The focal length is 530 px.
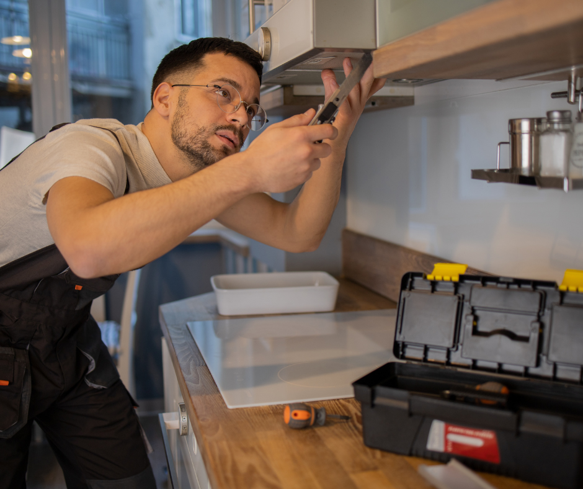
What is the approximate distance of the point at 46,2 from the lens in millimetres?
2824

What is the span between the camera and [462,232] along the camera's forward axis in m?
1.41

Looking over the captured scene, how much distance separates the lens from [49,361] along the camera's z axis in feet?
3.81

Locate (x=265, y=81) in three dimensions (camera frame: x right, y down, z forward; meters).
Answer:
(-0.06, -0.41, 1.34)

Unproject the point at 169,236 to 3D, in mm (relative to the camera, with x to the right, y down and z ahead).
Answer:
(-182, -13, 795)

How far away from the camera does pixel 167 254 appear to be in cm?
315

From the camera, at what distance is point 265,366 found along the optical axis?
1.11m

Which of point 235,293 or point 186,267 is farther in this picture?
point 186,267

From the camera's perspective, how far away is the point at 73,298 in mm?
1138

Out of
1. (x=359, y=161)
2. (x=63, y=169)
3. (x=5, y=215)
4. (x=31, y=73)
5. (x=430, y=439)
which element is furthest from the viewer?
(x=31, y=73)

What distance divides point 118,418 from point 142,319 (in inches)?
75.1

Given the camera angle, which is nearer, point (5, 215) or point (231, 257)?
point (5, 215)

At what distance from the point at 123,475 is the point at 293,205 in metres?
0.79

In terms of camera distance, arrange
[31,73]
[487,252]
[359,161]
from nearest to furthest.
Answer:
[487,252]
[359,161]
[31,73]

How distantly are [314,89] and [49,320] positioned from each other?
92 centimetres

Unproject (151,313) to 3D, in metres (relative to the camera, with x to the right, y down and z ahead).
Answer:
(-0.84, 0.41, 3.17)

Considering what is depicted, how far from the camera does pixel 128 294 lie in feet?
8.29

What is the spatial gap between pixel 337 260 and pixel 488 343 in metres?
1.35

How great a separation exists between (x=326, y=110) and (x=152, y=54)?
245 centimetres

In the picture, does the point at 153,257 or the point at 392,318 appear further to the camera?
the point at 392,318

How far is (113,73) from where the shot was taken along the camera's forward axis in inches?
119

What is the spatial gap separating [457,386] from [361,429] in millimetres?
160

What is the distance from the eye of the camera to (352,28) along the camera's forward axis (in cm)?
88
